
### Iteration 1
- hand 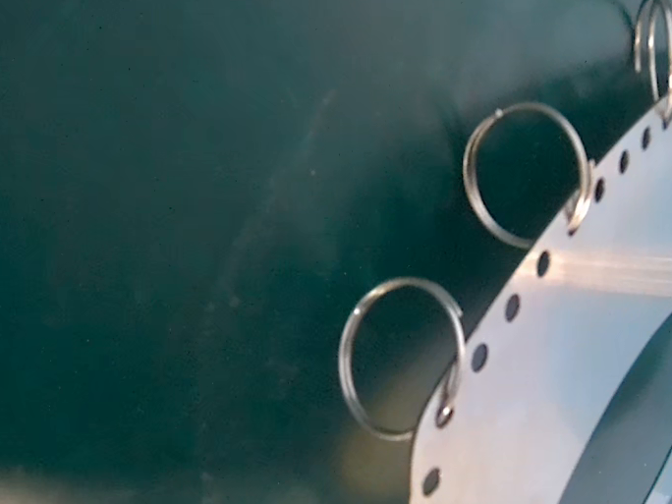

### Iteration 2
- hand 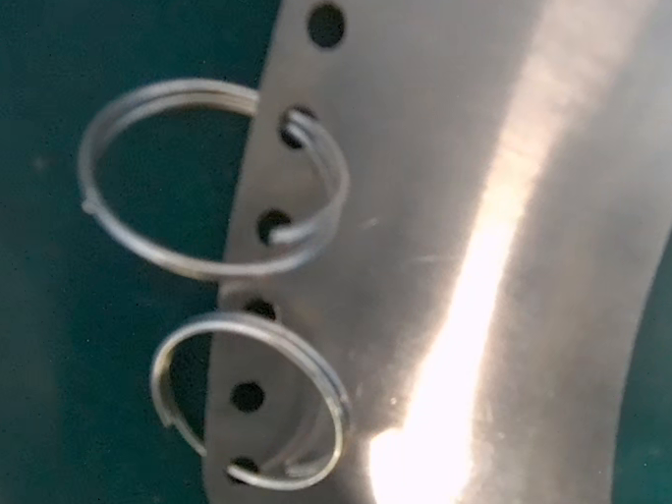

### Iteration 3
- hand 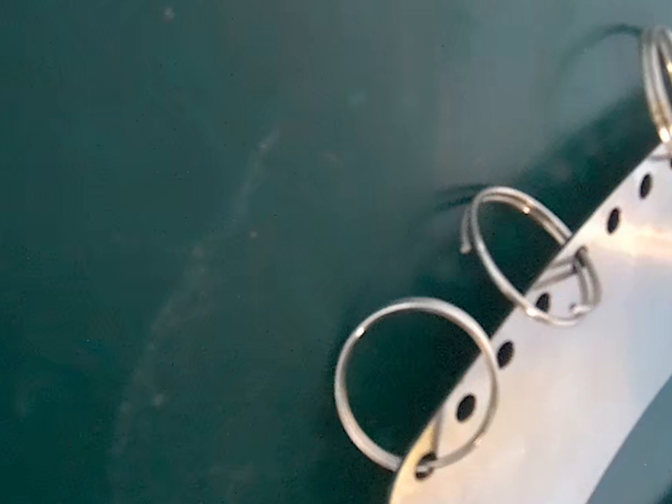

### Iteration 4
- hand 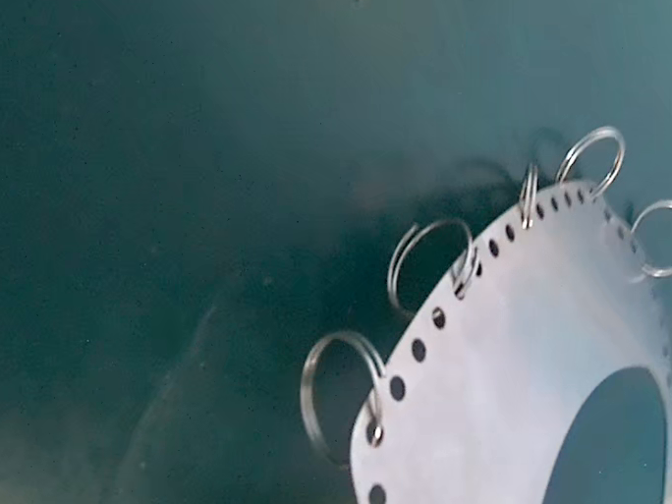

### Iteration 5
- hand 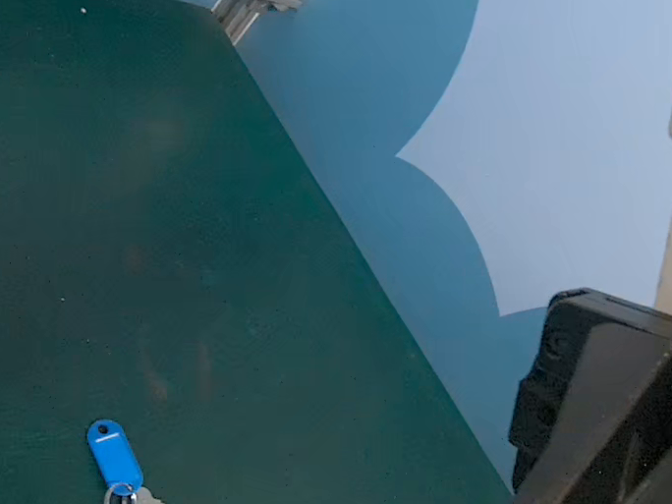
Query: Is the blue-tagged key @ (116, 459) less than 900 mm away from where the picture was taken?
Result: yep
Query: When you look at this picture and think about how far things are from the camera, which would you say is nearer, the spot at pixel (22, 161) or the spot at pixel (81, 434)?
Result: the spot at pixel (81, 434)
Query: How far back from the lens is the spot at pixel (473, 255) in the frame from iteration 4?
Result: 150 mm
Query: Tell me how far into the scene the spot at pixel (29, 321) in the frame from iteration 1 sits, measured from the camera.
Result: 84 mm
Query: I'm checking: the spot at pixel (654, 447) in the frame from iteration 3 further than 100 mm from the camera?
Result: yep
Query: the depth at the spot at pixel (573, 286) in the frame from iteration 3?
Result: 108 mm
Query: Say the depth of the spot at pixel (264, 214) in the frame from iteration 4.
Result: 138 mm
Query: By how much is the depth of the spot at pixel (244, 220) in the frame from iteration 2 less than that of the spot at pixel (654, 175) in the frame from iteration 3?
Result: 41 mm
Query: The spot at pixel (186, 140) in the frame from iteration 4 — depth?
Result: 127 mm
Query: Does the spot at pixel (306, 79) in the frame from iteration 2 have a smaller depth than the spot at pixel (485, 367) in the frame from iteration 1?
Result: yep
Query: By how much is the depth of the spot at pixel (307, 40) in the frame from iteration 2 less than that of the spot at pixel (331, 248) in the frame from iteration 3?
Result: 20 mm
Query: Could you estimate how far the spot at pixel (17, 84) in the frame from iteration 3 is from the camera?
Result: 66 mm
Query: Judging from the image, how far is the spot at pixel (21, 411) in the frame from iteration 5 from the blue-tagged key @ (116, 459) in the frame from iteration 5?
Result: 59 mm
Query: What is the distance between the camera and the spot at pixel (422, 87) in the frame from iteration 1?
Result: 108 mm
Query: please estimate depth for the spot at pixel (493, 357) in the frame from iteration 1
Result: 122 mm
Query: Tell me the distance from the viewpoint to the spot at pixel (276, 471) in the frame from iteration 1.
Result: 113 mm
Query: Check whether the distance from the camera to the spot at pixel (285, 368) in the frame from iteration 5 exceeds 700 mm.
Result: nope
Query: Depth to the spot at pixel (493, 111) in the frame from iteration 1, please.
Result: 118 mm
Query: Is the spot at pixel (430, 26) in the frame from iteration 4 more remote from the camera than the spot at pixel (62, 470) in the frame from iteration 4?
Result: yep
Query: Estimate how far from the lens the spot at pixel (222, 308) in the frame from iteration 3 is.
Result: 81 mm
